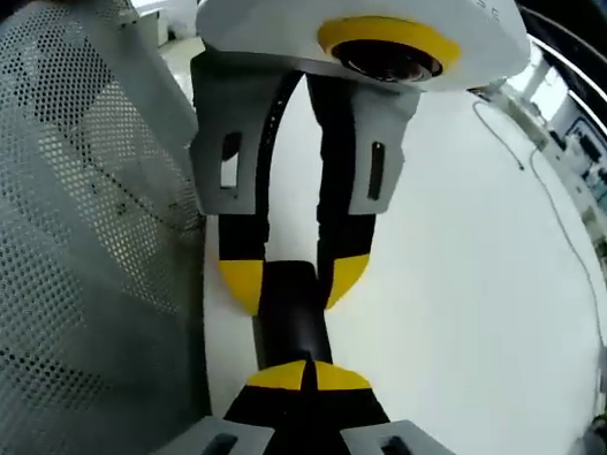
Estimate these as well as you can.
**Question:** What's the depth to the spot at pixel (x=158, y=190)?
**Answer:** about 5.9 inches

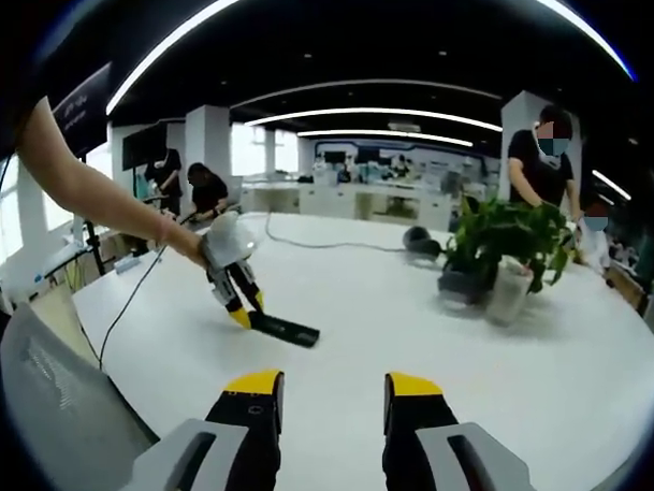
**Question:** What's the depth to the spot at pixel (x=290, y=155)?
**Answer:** about 214.2 inches

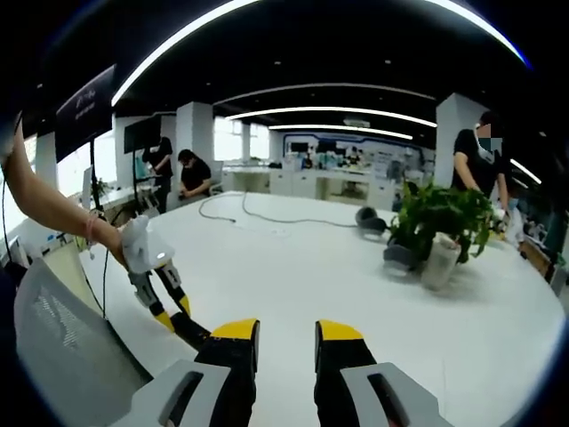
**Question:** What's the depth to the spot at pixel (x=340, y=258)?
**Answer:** about 20.6 inches

